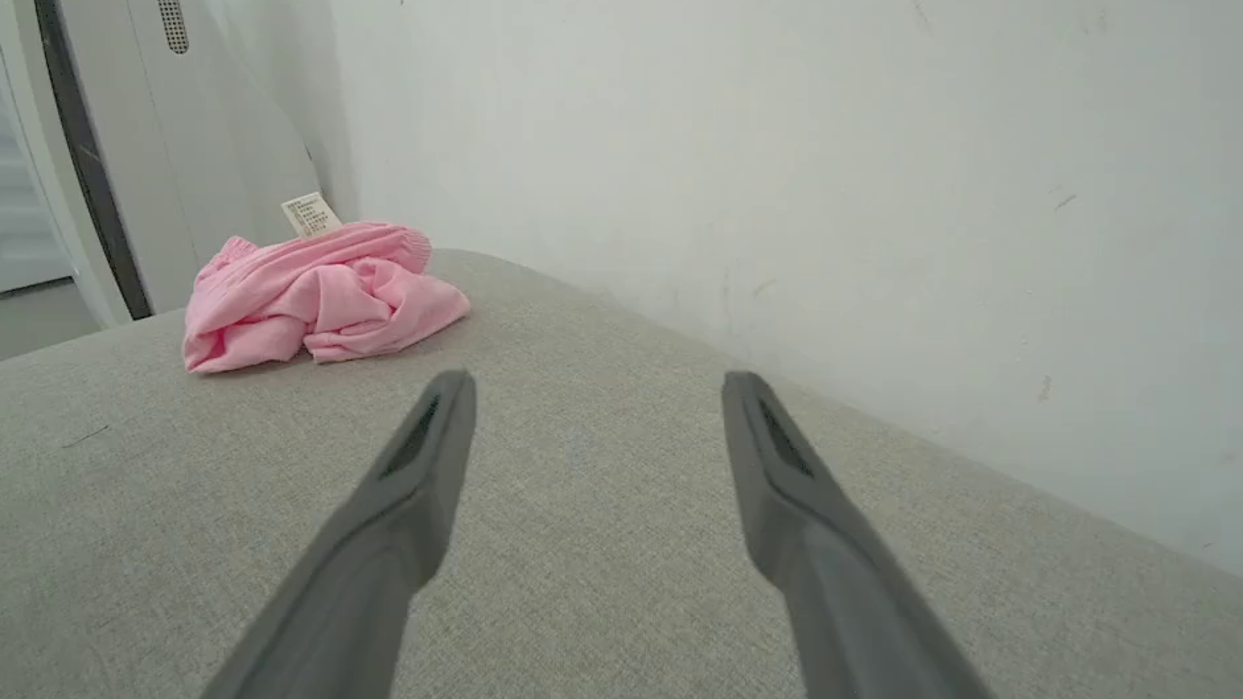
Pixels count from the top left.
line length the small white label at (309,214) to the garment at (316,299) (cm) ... 5.4
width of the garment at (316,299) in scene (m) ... 0.077
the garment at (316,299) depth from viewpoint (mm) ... 390
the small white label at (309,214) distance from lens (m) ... 0.401
